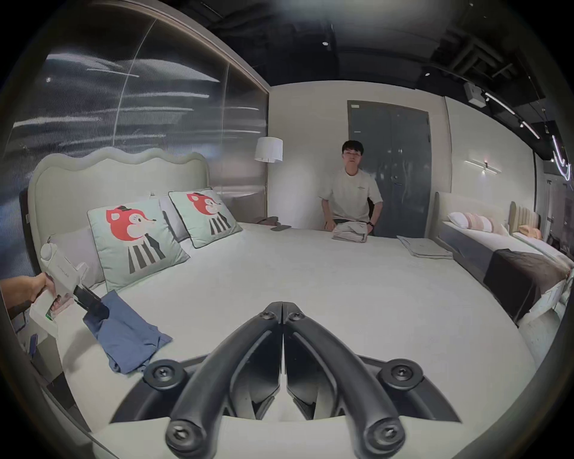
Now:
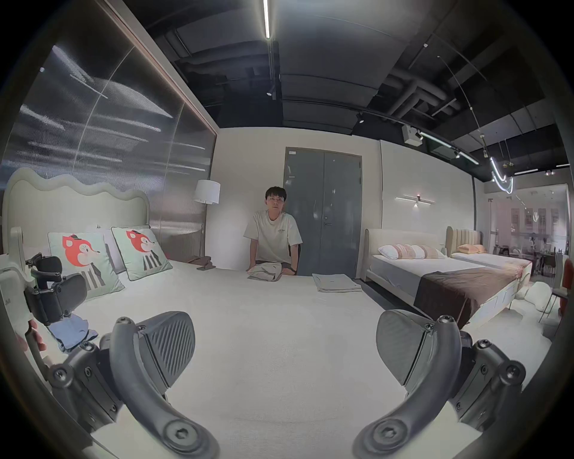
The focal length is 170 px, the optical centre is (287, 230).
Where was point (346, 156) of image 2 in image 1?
[412, 111]
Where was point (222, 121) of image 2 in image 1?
[272, 79]
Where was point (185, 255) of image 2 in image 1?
[250, 216]
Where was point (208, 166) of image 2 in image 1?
[264, 128]
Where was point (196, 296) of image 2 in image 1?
[282, 262]
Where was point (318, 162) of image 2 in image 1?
[384, 117]
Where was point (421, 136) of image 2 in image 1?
[486, 97]
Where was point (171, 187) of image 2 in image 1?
[229, 148]
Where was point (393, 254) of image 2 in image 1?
[463, 223]
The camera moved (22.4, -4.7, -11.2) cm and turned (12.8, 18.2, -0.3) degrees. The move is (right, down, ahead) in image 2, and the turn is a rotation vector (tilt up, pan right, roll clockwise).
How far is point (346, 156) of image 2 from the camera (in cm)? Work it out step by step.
Match in image 1: (412, 111)
Lens distortion: too large to triangulate
Depth ~ 284.3 cm
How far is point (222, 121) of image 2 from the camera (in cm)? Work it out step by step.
Match in image 1: (272, 79)
Lens distortion: too large to triangulate
Depth ~ 282.1 cm
